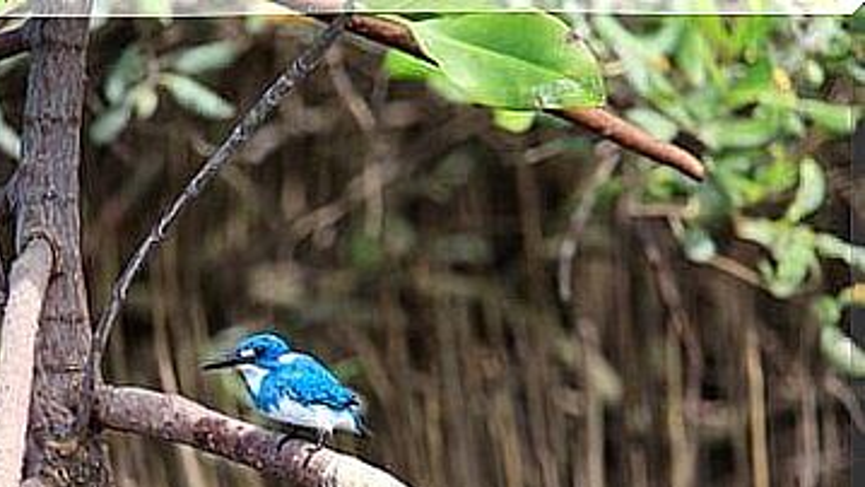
Camera-to-thin twig at [206, 179] range? Round it. It's roughly 2.4 m from the lens.
What is the longest measurement of the thin twig at [206, 179]? Round it. 0.4 m, roughly.
Does the thin twig at [206, 179] surpass 0.03 m in width? (yes/no) no
